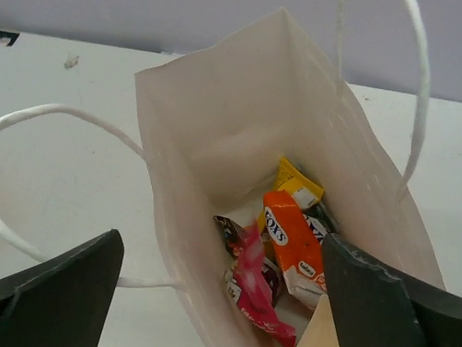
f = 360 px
**Question:** Would turning the camera left swing it away from or toward the yellow packet at pixel (x=306, y=193)?
**Answer:** away from

**Question:** Sweeping left in the camera image, does the gripper travel toward or away from the yellow packet at pixel (x=306, y=193)?
**Answer:** away from

